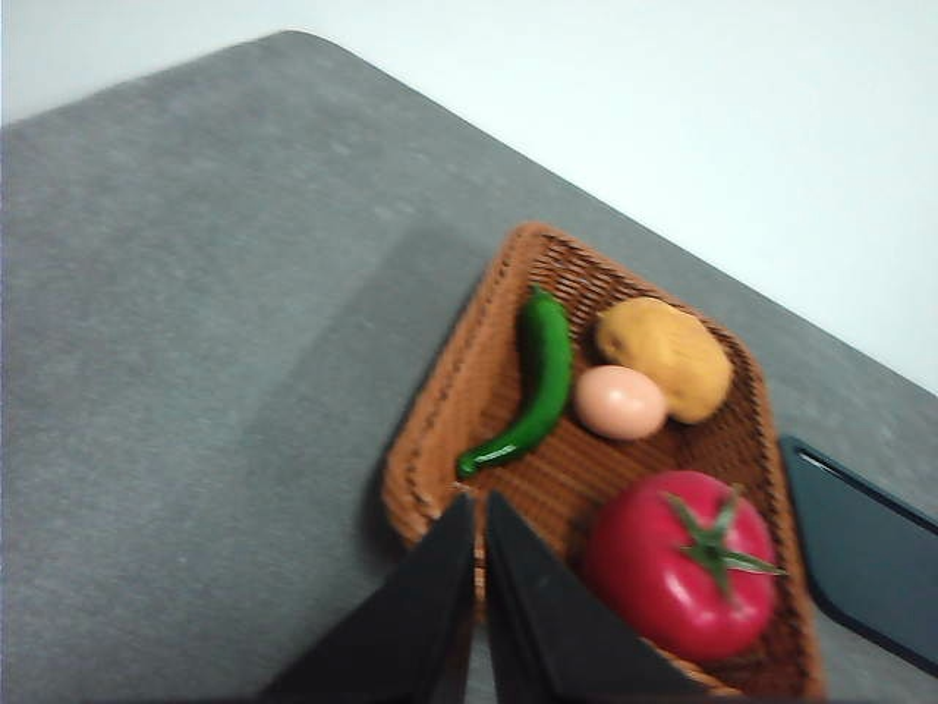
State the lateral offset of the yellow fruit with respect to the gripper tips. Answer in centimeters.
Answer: Something like 10.3 cm to the right.
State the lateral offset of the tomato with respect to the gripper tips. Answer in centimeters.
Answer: Something like 8.3 cm to the right.
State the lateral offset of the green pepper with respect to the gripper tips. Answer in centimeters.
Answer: Something like 3.9 cm to the right.
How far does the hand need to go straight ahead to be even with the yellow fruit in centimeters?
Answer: Estimated 28.5 cm.
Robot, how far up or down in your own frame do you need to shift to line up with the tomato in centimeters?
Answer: About 11.2 cm down.
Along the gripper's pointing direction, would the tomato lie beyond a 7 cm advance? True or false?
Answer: true
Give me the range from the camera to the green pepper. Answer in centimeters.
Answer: I'd say 40.4 cm.
